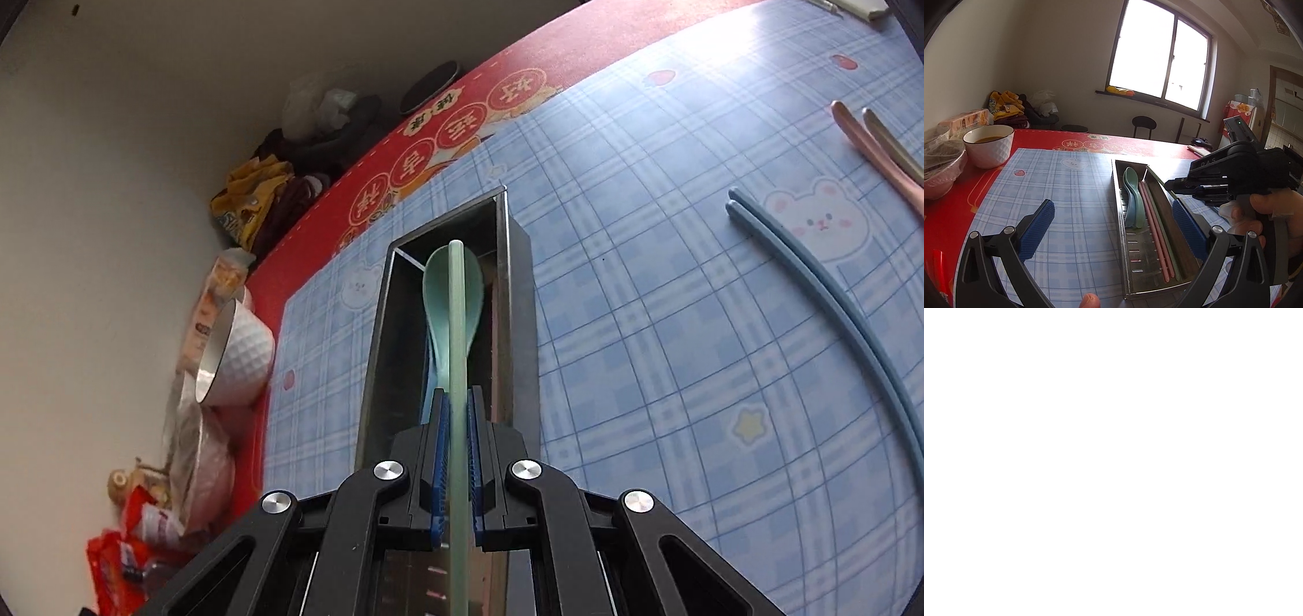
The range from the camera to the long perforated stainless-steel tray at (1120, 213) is 180 mm.
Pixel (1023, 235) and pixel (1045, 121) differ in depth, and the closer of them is pixel (1023, 235).
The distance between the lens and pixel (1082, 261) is 142 mm.
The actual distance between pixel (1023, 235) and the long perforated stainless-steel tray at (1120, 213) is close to 137 mm.
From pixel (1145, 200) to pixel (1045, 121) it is 910 mm.
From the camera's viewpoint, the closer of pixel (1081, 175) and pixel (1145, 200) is pixel (1145, 200).
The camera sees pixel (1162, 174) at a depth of 398 mm.
